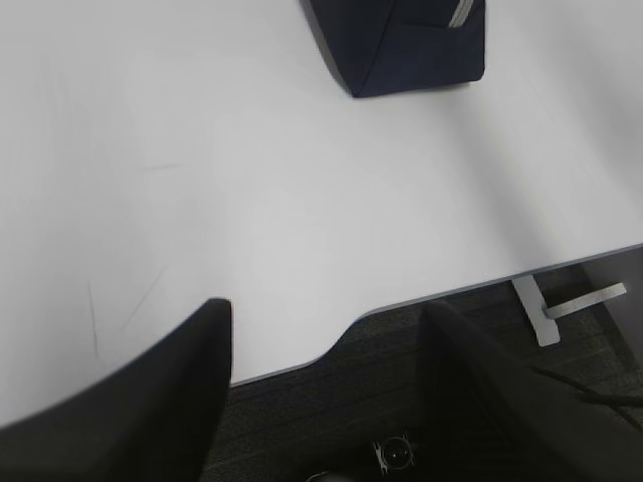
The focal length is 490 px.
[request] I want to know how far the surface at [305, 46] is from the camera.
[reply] Roughly 0.490 m
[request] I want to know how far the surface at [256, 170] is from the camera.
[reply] Roughly 0.415 m
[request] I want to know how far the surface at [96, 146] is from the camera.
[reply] Roughly 0.401 m
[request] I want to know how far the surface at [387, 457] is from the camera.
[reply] Roughly 0.828 m
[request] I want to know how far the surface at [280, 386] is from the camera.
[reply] Roughly 0.980 m
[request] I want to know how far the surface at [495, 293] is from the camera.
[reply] Roughly 1.161 m
